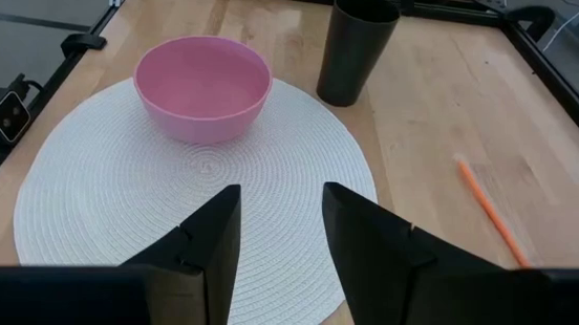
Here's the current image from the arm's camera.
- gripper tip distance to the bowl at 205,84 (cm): 34
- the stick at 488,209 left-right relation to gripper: right
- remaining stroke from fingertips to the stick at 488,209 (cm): 22
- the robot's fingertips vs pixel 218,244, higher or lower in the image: higher
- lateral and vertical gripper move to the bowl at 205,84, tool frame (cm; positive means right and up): -6, -3
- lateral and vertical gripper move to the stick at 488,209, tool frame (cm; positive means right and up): 25, -14
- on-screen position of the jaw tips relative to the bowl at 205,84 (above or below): below
